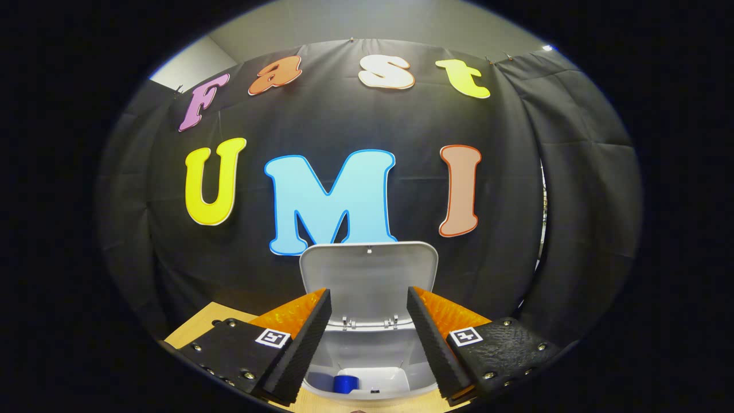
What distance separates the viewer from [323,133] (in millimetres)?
409

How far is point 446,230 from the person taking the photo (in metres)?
0.47

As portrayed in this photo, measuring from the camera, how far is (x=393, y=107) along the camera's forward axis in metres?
0.41

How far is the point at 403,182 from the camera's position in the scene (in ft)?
1.42

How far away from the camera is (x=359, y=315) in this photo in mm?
257

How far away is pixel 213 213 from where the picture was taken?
1.270 ft

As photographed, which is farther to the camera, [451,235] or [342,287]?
[451,235]

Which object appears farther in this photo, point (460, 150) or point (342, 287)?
point (460, 150)

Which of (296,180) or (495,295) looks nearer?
(296,180)

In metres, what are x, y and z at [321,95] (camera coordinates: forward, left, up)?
(0.399, 0.135, 0.372)

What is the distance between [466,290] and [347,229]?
486 millimetres

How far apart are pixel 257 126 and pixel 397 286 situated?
1.824 feet

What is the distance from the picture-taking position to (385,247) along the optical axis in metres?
0.22

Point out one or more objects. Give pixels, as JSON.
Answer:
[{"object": "blue can", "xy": [346, 383]}]

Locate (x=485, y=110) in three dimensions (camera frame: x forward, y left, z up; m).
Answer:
(0.429, -0.394, 0.389)

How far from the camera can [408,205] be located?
17.31 inches

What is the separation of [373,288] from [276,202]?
1.085ft

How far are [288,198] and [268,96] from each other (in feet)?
1.26
